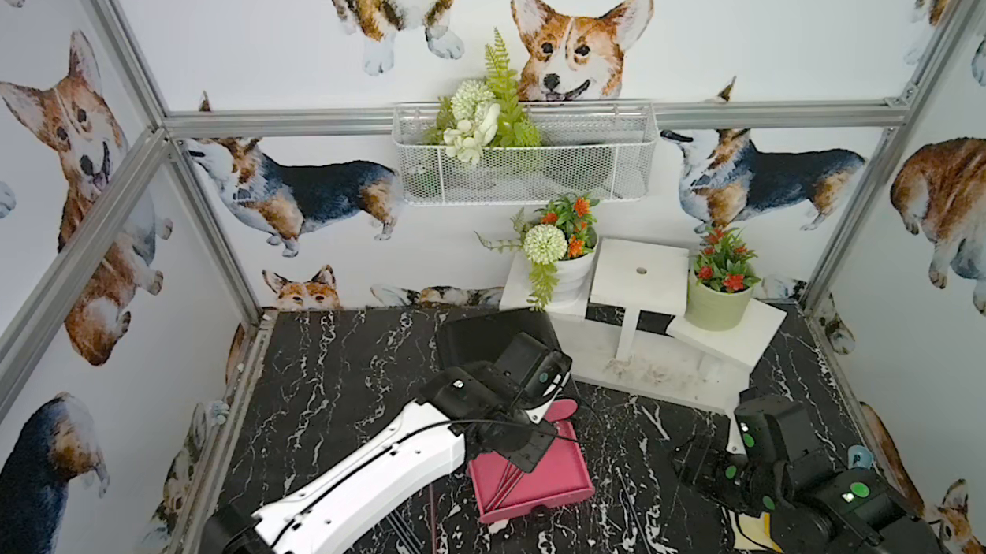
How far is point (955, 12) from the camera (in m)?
0.835
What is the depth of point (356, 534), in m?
0.485
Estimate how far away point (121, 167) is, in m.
0.851
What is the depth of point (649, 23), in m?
0.861
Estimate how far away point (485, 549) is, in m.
0.911
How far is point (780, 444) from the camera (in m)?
0.582
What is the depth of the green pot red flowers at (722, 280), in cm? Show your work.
True size ≈ 9.9 cm
Opposite edges: (689, 273), (754, 286)
Apparent size = √((754 - 689)² + (286 - 273)²) = 66 px
Focal length ≈ 590 px
Depth = focal length · true size / apparent size = 590 · 9.9 / 66 = 88.5 cm
